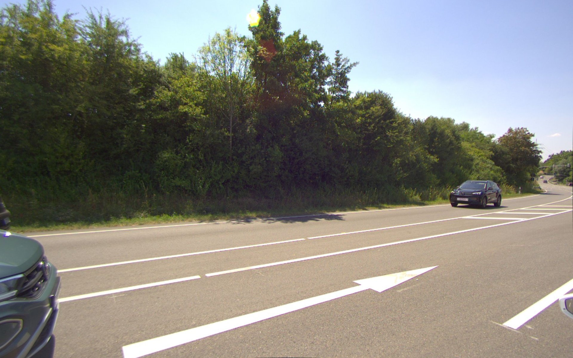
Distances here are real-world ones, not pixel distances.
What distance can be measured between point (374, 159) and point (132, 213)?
1633 centimetres

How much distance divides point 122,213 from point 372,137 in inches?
619

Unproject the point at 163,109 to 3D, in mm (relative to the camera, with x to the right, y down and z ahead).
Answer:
(-5634, -3094, 13215)

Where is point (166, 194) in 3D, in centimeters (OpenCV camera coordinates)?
(-519, 57, 1253)

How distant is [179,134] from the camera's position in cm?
1444

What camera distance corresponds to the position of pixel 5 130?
11.2 metres

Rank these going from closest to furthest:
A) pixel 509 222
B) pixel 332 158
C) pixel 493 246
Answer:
1. pixel 493 246
2. pixel 509 222
3. pixel 332 158

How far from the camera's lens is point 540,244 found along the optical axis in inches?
276

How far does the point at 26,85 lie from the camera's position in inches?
400

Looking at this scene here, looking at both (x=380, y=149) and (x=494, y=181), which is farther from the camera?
(x=494, y=181)

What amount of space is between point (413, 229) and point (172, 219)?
764cm

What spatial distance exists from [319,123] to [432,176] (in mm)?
14085

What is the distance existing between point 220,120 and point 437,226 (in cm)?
1052

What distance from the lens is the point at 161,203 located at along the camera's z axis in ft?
39.4

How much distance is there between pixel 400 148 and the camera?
25.3m

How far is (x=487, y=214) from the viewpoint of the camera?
13.0 m

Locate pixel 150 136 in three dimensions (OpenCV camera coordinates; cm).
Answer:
(-641, -198, 1362)

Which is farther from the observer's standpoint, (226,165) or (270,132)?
(270,132)

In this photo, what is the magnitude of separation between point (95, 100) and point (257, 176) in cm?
765

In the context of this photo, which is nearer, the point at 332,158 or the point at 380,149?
the point at 332,158

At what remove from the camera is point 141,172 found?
492 inches

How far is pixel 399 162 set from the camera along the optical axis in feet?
84.1

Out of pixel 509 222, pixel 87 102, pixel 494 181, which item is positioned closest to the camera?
pixel 509 222
